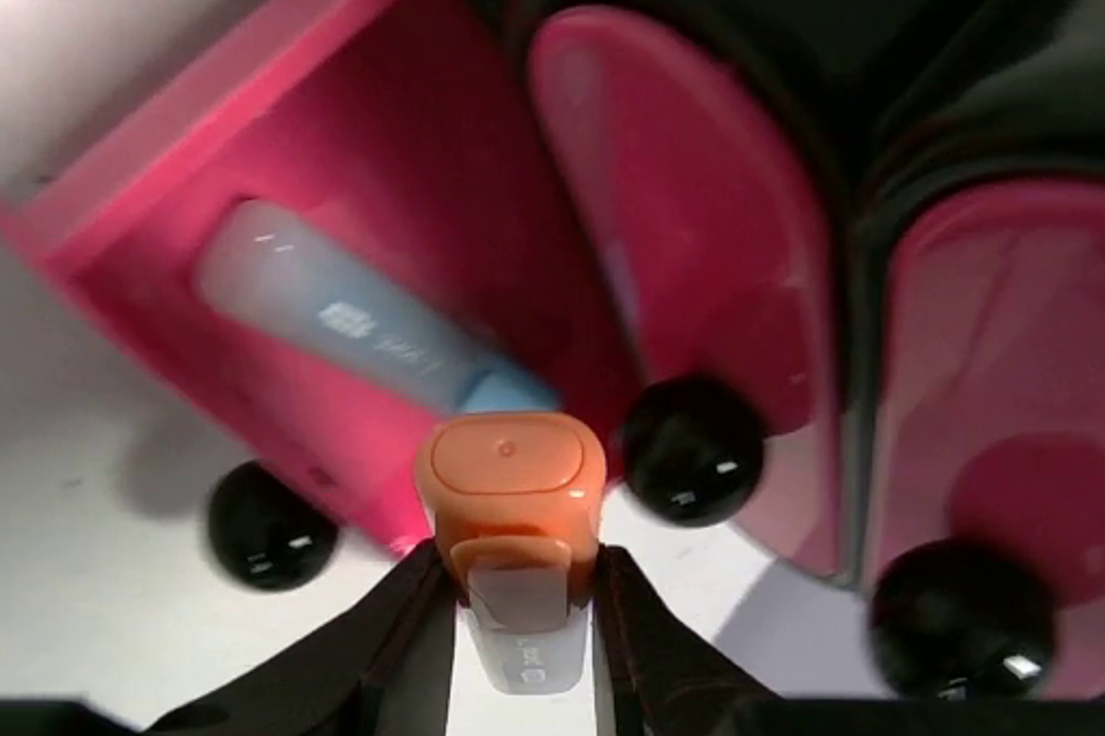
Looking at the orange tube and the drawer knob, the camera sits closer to the orange tube.
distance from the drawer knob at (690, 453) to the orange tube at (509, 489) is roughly 2.3 inches
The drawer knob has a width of 1.1 inches.
